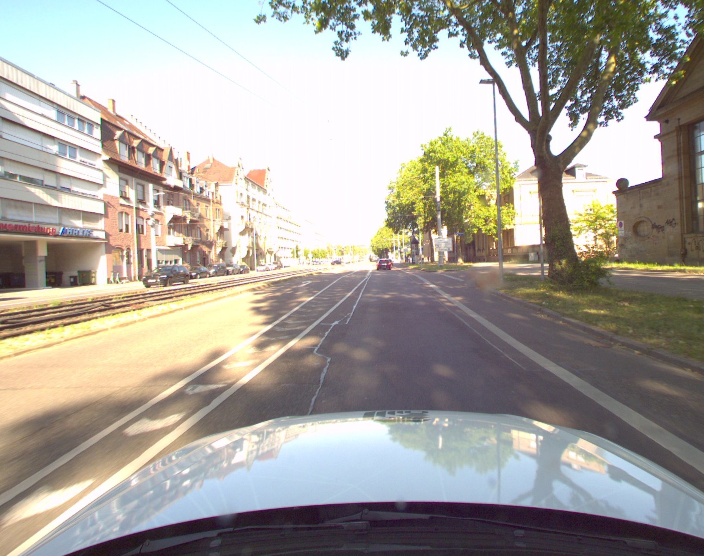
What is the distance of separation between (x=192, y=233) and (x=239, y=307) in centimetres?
4837

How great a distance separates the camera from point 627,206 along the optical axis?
22.5 meters

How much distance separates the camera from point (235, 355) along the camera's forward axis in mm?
6642

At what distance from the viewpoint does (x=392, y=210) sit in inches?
2431

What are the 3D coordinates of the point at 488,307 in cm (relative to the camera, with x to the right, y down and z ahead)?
(415, 87, 1167)

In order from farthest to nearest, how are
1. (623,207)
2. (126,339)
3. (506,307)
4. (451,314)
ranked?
(623,207) > (506,307) > (451,314) > (126,339)

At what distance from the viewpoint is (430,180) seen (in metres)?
43.0

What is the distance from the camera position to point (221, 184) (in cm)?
7407

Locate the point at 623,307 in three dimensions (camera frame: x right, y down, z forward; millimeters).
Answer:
(6480, 691, 8942)

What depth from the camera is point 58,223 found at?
34.5 m

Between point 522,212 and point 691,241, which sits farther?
point 522,212

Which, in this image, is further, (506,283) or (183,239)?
(183,239)

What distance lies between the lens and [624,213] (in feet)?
75.0

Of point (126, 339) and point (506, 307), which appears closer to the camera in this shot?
point (126, 339)

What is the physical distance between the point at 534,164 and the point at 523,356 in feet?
27.8

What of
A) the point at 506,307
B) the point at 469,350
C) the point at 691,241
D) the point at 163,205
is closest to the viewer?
the point at 469,350

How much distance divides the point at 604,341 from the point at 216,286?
26.3 metres

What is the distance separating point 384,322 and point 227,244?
227 ft

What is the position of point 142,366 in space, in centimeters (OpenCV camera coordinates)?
(-297, 125, 618)

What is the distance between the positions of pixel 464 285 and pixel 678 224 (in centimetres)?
1118

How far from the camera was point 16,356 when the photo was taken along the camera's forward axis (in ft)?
23.4

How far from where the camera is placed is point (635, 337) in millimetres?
6713

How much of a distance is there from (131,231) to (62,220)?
28.9 ft
